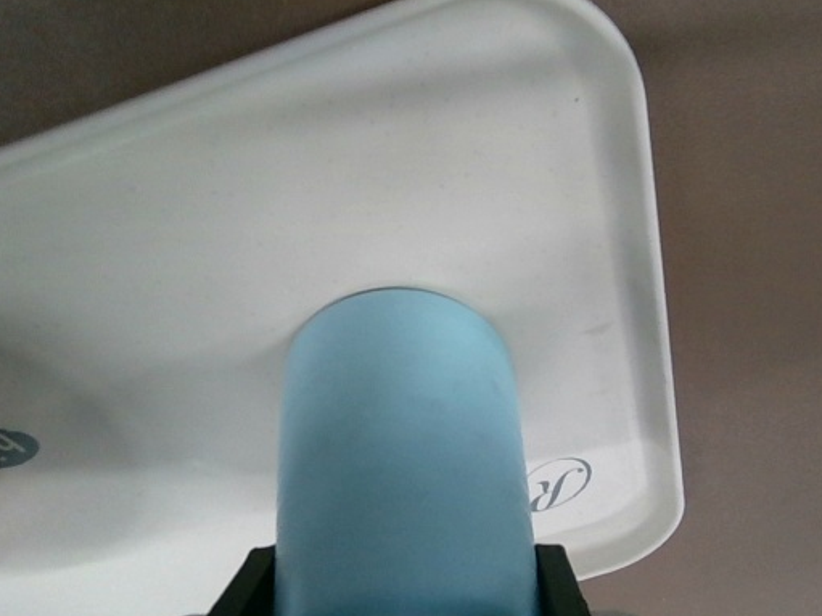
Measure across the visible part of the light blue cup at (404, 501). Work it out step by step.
True span ~ 5.5 cm
Edges: (279, 501), (526, 501)
Apparent span = 526 - 279 = 247 px
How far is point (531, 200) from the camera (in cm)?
15.7
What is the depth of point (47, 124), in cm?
13.4
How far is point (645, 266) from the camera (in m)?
0.174
